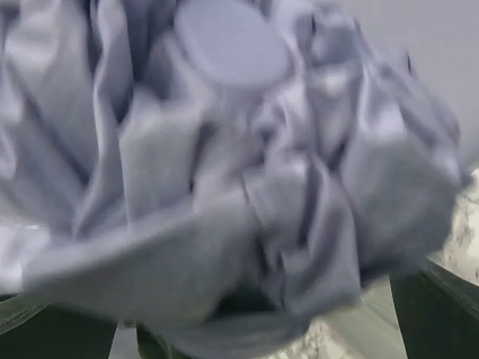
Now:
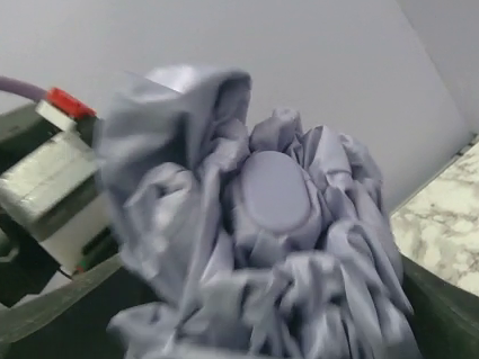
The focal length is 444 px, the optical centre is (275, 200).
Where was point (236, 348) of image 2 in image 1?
moved
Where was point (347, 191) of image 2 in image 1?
moved
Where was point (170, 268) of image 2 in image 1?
moved
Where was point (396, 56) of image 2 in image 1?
[473, 14]
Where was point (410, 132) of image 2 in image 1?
[473, 103]
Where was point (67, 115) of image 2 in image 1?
moved
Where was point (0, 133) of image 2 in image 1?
moved
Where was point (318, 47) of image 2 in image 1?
out of view
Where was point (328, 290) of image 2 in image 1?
moved
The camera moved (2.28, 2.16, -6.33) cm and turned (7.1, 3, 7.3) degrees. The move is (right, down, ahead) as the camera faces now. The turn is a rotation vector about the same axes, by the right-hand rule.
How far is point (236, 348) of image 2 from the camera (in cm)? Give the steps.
Same point in image 1: it moved, so can't triangulate
Estimated depth ≈ 9.1 cm
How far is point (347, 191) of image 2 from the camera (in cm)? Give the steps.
Same point in image 1: it moved, so can't triangulate
Estimated depth ≈ 10.4 cm
